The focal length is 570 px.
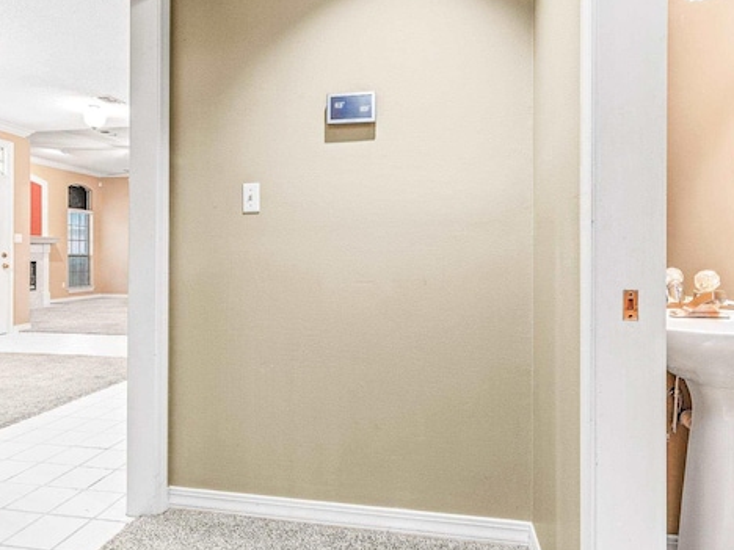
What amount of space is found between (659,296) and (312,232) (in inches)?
47.2

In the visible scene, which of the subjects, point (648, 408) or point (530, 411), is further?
point (530, 411)

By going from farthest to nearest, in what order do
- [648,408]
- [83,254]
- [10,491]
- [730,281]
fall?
[83,254], [10,491], [730,281], [648,408]

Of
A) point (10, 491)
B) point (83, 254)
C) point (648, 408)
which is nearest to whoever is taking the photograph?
point (648, 408)

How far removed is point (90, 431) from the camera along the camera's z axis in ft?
10.2

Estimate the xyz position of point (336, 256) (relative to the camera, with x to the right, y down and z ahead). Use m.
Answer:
(-0.11, -0.07, 2.01)

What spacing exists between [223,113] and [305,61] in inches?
13.9

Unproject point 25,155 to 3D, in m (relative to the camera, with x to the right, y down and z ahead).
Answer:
(-4.34, -1.51, 7.07)

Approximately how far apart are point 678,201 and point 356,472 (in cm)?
139

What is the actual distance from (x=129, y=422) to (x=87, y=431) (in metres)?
1.32

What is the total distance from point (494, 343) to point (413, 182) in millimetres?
614

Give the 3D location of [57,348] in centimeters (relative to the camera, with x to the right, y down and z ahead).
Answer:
(-317, 75, 569)

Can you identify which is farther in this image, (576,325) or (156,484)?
(156,484)

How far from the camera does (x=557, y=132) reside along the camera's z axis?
4.80 ft

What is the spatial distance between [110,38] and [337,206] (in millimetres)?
3097

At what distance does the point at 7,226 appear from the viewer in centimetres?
669

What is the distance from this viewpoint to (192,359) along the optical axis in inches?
82.9

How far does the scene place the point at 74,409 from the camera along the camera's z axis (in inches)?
140

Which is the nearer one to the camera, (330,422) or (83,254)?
(330,422)

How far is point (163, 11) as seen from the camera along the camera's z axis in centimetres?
204

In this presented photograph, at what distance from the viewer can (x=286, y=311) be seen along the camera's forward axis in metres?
2.04

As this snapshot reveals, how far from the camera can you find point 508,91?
190 centimetres

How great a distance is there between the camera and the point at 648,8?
1.11 meters
